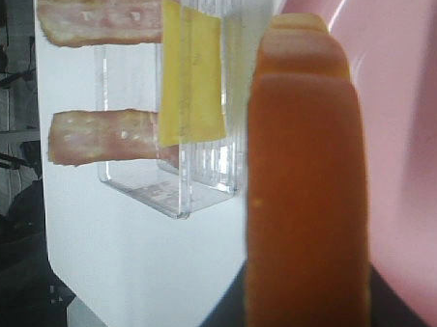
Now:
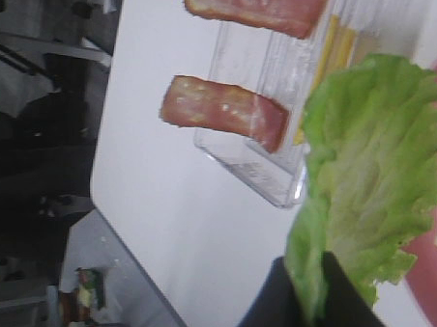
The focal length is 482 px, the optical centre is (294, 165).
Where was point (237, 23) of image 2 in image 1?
[112, 45]
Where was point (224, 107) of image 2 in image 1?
[123, 134]
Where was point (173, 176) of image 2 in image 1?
[109, 221]
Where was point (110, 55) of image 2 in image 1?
hidden
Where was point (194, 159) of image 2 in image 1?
[123, 198]
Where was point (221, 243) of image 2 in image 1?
[163, 278]
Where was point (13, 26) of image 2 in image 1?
out of view
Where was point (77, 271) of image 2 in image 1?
out of view
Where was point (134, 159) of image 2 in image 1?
[75, 216]
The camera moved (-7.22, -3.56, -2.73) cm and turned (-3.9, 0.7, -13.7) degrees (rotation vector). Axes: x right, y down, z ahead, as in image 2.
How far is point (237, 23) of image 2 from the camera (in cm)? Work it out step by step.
In image 1: (112, 45)
Lens distortion: small
Corrected for the turn = (112, 45) rotated by (3.9, -0.7, 13.7) degrees = (140, -33)
Shift in x = 140 - 237 = -97 px
Pixels from centre = 140 - 294 = -154 px
Depth = (focal length * move right - pixels from centre * move ahead) / shift = (482 * (-7.22) - (-154) * (-2.73)) / (-97) = (-3480.04 - 420.42) / (-97) = -3900.46 / (-97) = 40.2 cm
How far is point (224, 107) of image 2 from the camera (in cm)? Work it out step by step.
In image 1: (123, 134)
Lens distortion: small
Corrected for the turn = (123, 134) rotated by (3.9, -0.7, 13.7) degrees = (131, 60)
Shift in x = 131 - 224 = -93 px
Pixels from centre = 131 - 294 = -163 px
Depth = (focal length * move right - pixels from centre * move ahead) / shift = (482 * (-7.22) - (-163) * (-2.73)) / (-93) = (-3480.04 - 444.99) / (-93) = -3925.03 / (-93) = 42.2 cm
